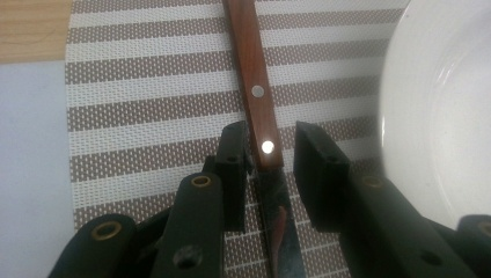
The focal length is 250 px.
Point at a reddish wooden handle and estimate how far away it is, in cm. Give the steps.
Pixel: (256, 121)
Edges: (241, 86), (267, 81)
Span in pixels = √((267 − 241)² + (86 − 81)²) = 26 px
Actual span ≈ 1.2 cm
Distance = focal length × actual span / span in pixels = 250 × 1.2 / 26 = 11.5 cm
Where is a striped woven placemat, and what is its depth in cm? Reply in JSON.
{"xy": [154, 96], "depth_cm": 12.3}
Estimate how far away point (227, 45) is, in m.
0.14
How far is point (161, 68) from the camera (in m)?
0.13
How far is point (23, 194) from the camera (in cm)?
10.6
